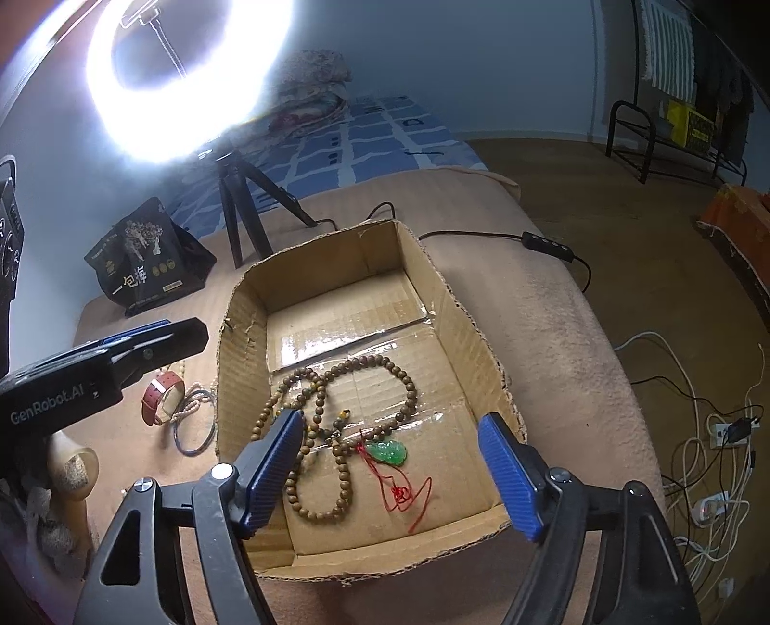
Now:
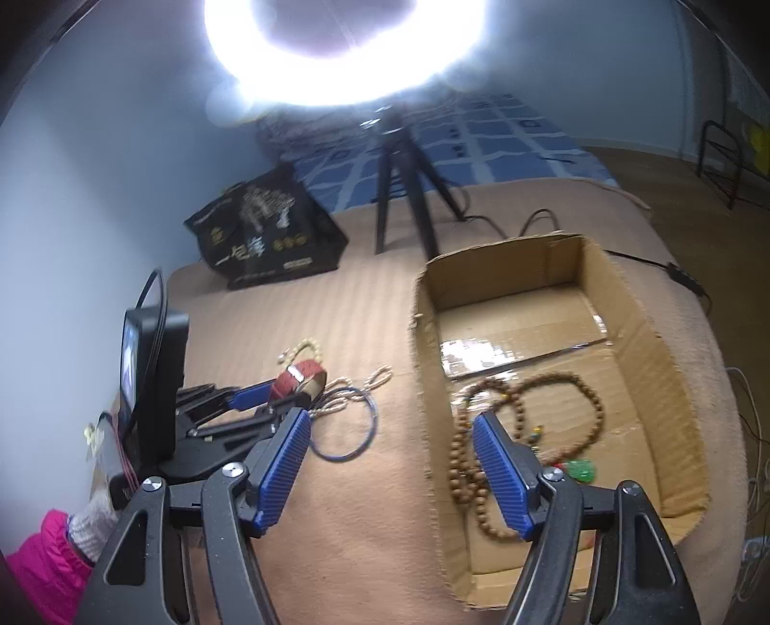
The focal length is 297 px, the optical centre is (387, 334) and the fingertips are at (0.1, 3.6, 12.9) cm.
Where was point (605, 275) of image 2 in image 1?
[414, 254]
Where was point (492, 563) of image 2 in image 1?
[310, 545]
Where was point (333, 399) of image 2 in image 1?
[190, 402]
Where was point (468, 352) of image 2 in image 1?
[288, 347]
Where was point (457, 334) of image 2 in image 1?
[281, 332]
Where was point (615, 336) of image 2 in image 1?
[431, 313]
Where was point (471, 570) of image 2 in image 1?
[295, 551]
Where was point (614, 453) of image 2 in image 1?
[430, 434]
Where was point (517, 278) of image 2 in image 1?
[336, 272]
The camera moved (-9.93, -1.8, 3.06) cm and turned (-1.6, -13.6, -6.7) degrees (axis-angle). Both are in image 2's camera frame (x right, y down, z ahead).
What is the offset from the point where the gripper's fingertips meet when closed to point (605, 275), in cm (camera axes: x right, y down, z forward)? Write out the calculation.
In image 1: (414, 254)
Lens distortion: too large to triangulate
Estimated depth ≈ 20.1 cm
Right of the camera ≈ 18.7 cm
Down from the camera ≈ -5.0 cm
Offset = (right, down, depth) − fingertips = (18.7, -5.0, 20.1) − (0.1, 3.6, 12.9) = (18.6, -8.6, 7.2) cm
Between the fingers? no
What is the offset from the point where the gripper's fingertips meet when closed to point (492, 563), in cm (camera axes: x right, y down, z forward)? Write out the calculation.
In image 1: (310, 545)
Lens distortion: too large to triangulate
Estimated depth ≈ 14.6 cm
Right of the camera ≈ 7.1 cm
Down from the camera ≈ 15.5 cm
Offset = (right, down, depth) − fingertips = (7.1, 15.5, 14.6) − (0.1, 3.6, 12.9) = (7.0, 11.9, 1.7) cm
Between the fingers? no
